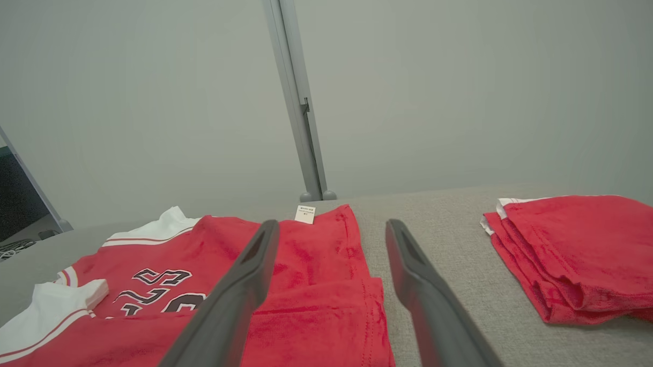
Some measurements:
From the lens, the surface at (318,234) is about 12 in away.
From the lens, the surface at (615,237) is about 8 in away.
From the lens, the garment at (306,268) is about 11 in away.
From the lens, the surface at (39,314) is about 11 in away.
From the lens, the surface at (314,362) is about 7 in away.
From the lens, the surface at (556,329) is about 7 in away.
